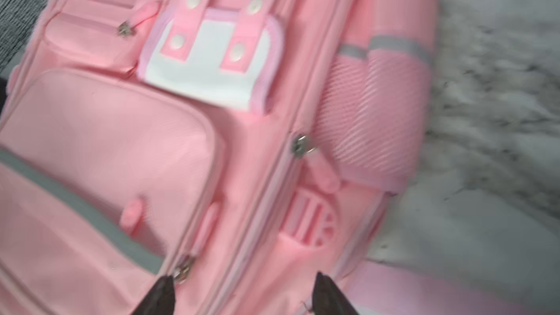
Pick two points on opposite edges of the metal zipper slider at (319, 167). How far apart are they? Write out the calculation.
Actual span: about 4.0 cm
Edges: (296, 137), (337, 191)
Apparent span = sqrt((337 - 296)^2 + (191 - 137)^2) = 68 px
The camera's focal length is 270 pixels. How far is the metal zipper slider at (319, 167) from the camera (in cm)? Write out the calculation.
Distance = focal length * actual span / apparent span = 270 * 4.0 / 68 = 15.9 cm
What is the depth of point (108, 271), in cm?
16.2
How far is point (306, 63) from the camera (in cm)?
17.2
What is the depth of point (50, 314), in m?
0.164
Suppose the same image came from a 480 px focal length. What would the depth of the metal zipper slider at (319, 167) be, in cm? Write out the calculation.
Distance = focal length * actual span / apparent span = 480 * 4.0 / 68 = 28.2 cm
